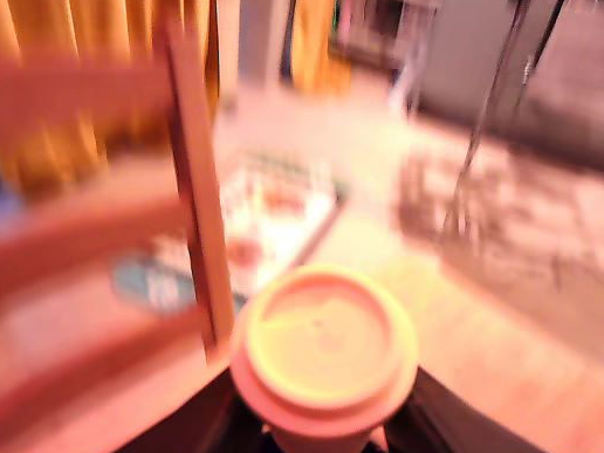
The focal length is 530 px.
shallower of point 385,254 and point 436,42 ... Point 385,254
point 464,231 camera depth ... 1827 mm
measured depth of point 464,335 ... 397 mm
